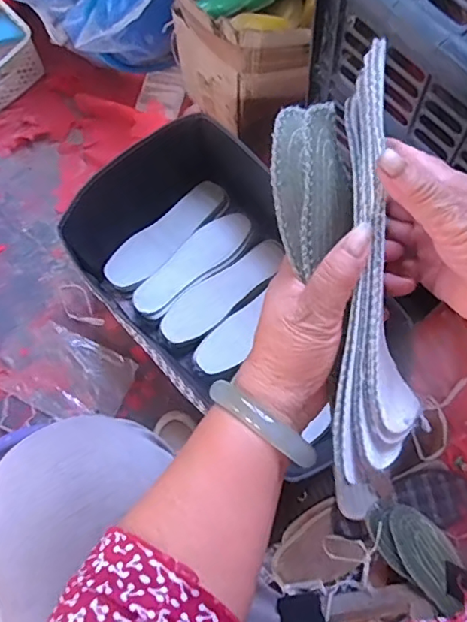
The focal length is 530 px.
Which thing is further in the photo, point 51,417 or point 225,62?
point 51,417

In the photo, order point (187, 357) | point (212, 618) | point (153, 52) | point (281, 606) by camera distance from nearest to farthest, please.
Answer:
point (212, 618) → point (281, 606) → point (187, 357) → point (153, 52)

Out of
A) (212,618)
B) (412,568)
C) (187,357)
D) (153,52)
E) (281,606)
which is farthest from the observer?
(153,52)

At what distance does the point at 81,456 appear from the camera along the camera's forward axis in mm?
333

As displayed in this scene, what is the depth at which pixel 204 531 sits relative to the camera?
273 mm

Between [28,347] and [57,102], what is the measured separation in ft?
1.559

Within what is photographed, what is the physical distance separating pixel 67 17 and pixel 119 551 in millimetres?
892

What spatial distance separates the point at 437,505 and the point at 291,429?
53.4cm

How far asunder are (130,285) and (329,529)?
46.0 centimetres

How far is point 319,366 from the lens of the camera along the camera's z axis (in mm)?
298

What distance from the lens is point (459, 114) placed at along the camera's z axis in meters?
0.449

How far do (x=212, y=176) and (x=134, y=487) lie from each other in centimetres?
61.0

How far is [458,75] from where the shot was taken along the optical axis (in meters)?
0.404

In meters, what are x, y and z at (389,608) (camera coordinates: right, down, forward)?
(0.200, 0.383, 0.684)

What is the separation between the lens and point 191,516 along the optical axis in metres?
0.278

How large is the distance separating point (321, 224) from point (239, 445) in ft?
0.443

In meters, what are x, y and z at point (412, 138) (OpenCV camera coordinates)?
(0.181, -0.175, 0.523)

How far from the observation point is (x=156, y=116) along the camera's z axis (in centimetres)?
93.8

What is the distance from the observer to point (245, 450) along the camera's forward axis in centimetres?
29.3

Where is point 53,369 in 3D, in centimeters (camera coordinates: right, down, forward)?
(-28.2, 9.2, 83.9)

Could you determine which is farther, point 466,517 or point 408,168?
point 466,517

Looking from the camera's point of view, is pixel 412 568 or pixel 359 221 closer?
pixel 359 221

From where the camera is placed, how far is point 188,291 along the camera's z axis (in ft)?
2.644
